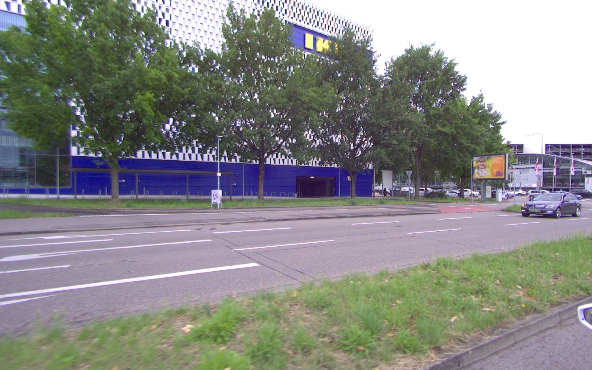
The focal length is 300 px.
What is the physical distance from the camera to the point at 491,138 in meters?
41.8

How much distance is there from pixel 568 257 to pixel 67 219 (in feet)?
52.8

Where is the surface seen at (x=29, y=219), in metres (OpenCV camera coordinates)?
(-10.98, 1.27, 12.42)

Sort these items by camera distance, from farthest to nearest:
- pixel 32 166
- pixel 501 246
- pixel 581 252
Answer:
pixel 32 166, pixel 501 246, pixel 581 252

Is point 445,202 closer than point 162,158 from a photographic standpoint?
Yes

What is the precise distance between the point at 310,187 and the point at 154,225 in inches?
2189

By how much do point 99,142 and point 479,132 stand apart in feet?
134

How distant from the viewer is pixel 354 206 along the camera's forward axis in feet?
73.0

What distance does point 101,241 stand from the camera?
8029 mm

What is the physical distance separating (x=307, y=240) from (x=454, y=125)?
34.9 meters

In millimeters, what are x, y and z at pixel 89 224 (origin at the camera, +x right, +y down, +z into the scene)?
(-8141, 1385, 11830)

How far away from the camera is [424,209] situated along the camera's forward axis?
2154 centimetres

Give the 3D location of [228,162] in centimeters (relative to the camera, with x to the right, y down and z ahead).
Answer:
(-889, -309, 3858)

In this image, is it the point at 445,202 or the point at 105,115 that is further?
the point at 445,202

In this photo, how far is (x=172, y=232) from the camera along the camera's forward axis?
10.00 metres

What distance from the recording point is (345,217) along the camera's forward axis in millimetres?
16259

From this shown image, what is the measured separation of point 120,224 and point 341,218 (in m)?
9.83

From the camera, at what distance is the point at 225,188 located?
3843 cm

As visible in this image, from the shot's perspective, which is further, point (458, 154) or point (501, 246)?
point (458, 154)

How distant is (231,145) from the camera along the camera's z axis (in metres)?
25.2

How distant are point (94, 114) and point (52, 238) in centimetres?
1374

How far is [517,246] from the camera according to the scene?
6524 mm

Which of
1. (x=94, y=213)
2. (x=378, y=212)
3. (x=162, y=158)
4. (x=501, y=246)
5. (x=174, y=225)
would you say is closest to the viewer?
(x=501, y=246)
